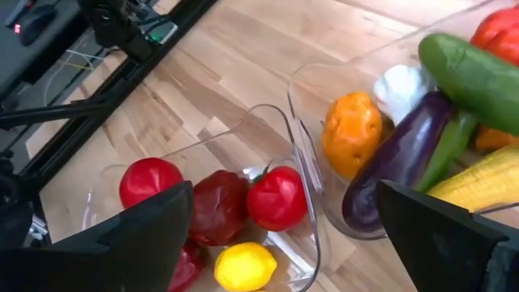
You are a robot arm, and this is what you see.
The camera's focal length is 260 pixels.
Along where the gripper points, the separation between its tips and the green cucumber located at (475, 73) is 4.4 inches.
The in-plane displacement between the gripper axis and the green cucumber located at (475, 73) amounts to 5.9 inches right and 1.5 inches up.
I need to move sideways to line up with the purple eggplant located at (396, 158), and the move is 3.9 inches right.
Measured along the approach axis, the fingertips are short of the purple eggplant located at (396, 158) by 4.1 inches.
